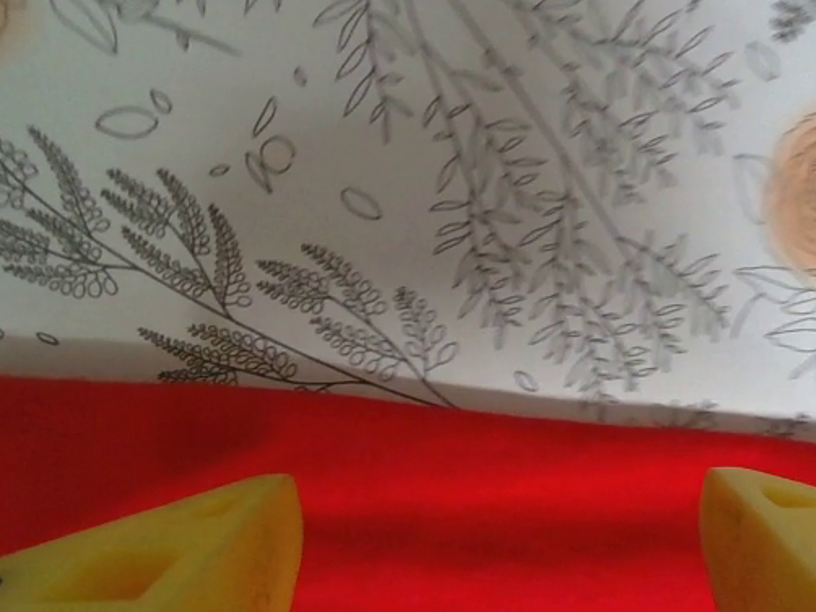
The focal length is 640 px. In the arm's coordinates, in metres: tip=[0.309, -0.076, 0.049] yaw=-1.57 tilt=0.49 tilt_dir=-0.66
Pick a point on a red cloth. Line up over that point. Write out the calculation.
Red cloth: pixel (470, 534)
Where the gripper would land: (450, 437)
Offset right in the image ≈ 0.004 m
Offset up in the image ≈ -0.020 m
Image right, in the arm's axes = (cos(yaw), sin(yaw)) = (cos(-1.57), sin(-1.57)) = (0.001, -1.000)
Image up, in the arm's axes = (-sin(yaw), cos(yaw)) = (1.000, 0.001)
Move = offset right * image right + offset up * image up = 0.004 * (0.001, -1.000) + (-0.020) * (1.000, 0.001) = (-0.020, -0.004) m
Target = tip + move = (0.309, -0.076) + (-0.020, -0.004) = (0.289, -0.080) m
Distance to move = sqrt((-0.020)^2 + (-0.004)^2) = 0.02040 m
Lined up already (within 0.02 m)? 0.02040 >= 0.02, so no
